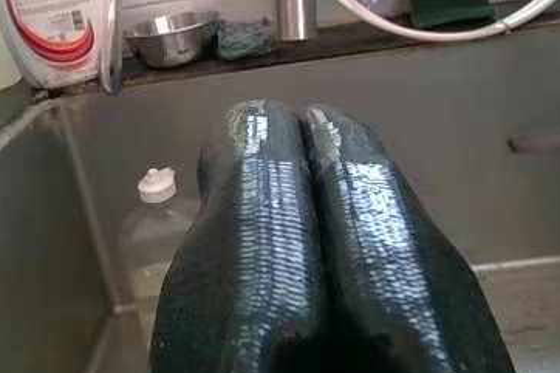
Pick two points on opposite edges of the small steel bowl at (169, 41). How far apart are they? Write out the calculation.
Physical size ≈ 7.3 cm
Opposite edges: (130, 47), (216, 34)
Size in pixels = sqrt((216 - 130)^2 + (47 - 34)^2) = 87 px
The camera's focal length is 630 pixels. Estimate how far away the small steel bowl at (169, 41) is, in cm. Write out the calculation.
Distance from the camera = focal length * physical size / size in pixels = 630 * 7.3 / 87 = 52.9 cm
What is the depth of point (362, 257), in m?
0.063
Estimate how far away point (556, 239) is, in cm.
54.7
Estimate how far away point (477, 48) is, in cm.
49.6
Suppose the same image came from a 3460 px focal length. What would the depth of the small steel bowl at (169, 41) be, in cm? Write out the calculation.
Distance from the camera = focal length * physical size / size in pixels = 3460 * 7.3 / 87 = 290.3 cm
